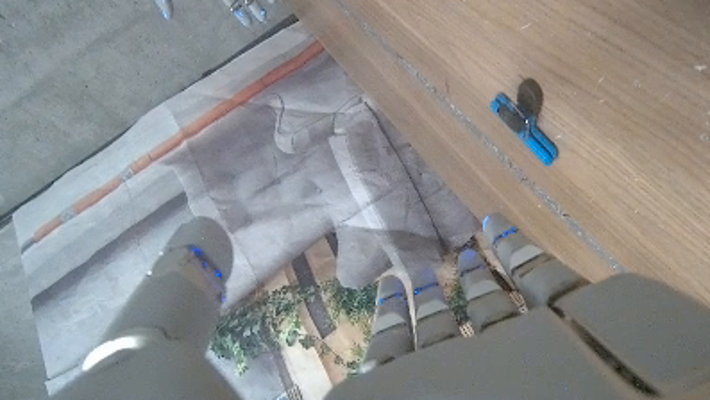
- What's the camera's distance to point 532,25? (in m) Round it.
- 0.27 m
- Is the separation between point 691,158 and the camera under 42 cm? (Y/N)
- Y
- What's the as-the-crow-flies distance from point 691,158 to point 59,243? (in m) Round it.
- 1.17 m
